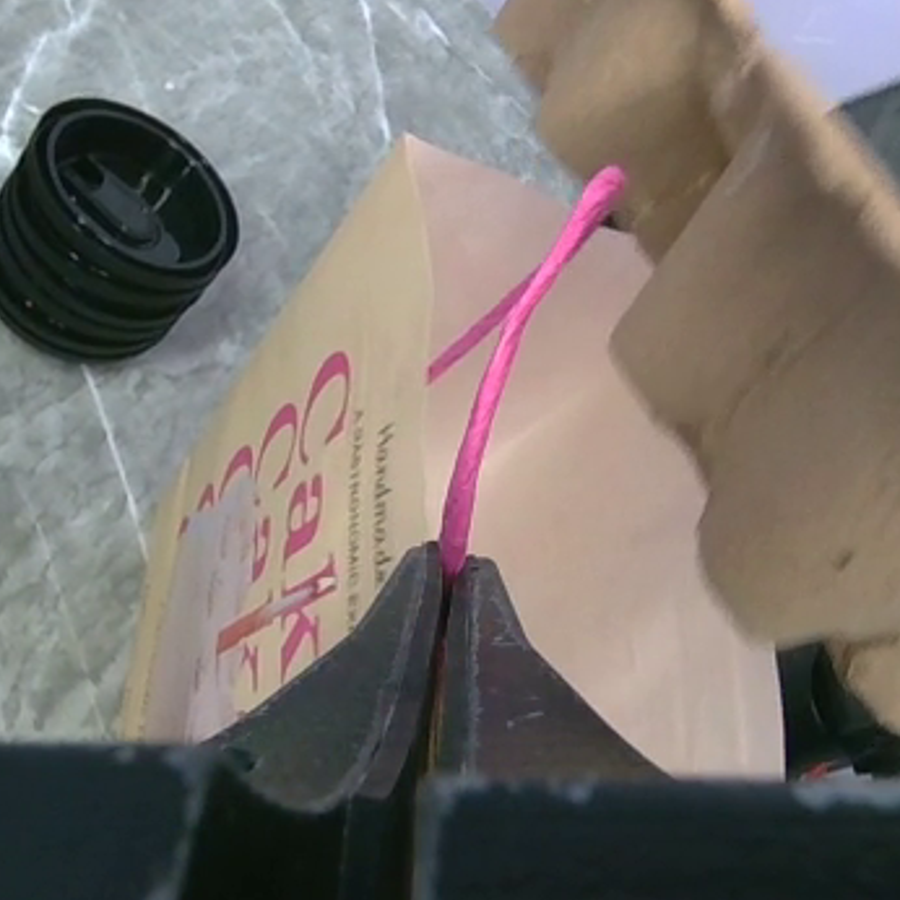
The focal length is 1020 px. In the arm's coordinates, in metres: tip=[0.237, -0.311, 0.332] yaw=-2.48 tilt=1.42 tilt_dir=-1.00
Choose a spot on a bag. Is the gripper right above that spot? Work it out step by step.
Bag: pixel (318, 474)
Where the gripper would land: (58, 845)
Offset right in the image ≈ 0.005 m
Offset up in the image ≈ 0.055 m
Image right, in the arm's axes = (cos(yaw), sin(yaw)) = (cos(-2.48), sin(-2.48)) = (-0.789, -0.614)
Image up, in the arm's axes = (-sin(yaw), cos(yaw)) = (0.614, -0.789)
Move = offset right × image right + offset up × image up = 0.005 × (-0.789, -0.614) + 0.055 × (0.614, -0.789) = (0.030, -0.046) m
Target = tip + move = (0.237, -0.311) + (0.030, -0.046) = (0.267, -0.357) m
Distance to move = √(0.030² + (-0.046)²) = 0.055 m
Lined up (within 0.02 m)? 0.055 ≥ 0.02, so no
